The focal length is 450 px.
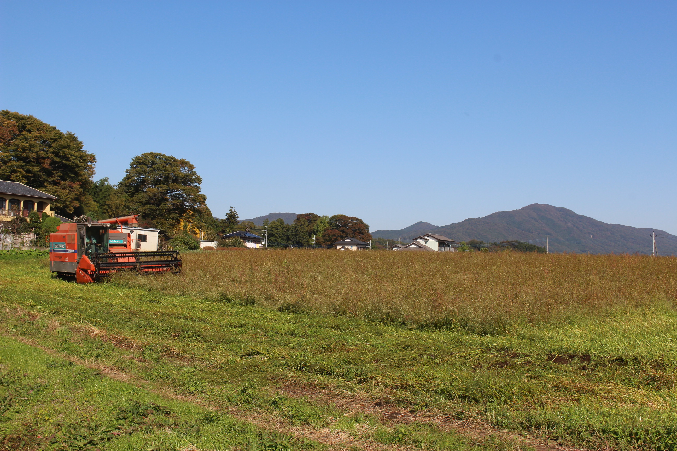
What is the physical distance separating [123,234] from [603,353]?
18.7 metres

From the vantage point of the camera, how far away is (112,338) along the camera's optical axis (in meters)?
8.08

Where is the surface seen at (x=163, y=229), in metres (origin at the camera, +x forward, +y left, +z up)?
(51.28, 19.91, -0.49)

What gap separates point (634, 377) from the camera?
5527 mm

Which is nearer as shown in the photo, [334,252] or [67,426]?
[67,426]

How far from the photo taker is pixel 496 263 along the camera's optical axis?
52.0ft

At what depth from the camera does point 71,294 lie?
1336cm

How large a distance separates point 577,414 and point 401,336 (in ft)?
12.7

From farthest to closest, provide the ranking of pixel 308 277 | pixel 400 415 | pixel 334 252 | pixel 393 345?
pixel 334 252
pixel 308 277
pixel 393 345
pixel 400 415

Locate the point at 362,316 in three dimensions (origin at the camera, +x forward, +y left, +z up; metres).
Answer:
(9.78, -0.52, -1.97)

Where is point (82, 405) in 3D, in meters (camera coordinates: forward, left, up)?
(4.80, 2.73, -1.92)

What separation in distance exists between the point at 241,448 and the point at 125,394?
2095mm

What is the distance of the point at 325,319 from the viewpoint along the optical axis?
384 inches

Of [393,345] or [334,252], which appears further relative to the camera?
[334,252]

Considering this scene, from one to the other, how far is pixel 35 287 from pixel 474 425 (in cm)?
1519

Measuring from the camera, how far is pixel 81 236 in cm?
1733

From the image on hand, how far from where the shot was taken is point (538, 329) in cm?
816

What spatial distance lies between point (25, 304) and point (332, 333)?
8406 mm

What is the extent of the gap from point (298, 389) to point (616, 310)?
7.04 metres

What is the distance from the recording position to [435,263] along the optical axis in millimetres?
16984

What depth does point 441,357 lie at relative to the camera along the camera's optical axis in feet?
21.7

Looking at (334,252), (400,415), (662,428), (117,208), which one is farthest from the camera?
(117,208)

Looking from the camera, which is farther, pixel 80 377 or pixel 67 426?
pixel 80 377
